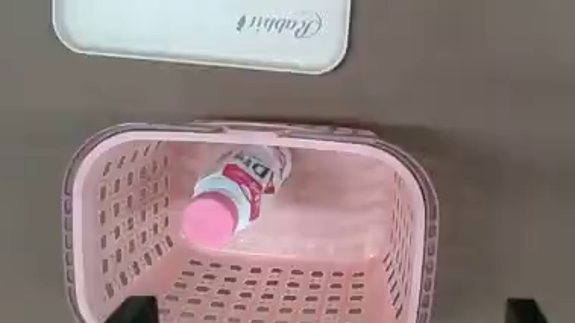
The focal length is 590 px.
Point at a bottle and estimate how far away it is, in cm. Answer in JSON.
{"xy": [231, 194], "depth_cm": 45.3}
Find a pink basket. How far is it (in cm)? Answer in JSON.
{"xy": [322, 285], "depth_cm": 61.5}
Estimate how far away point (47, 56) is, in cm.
62.3
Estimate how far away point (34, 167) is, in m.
0.644
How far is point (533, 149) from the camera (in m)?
0.624
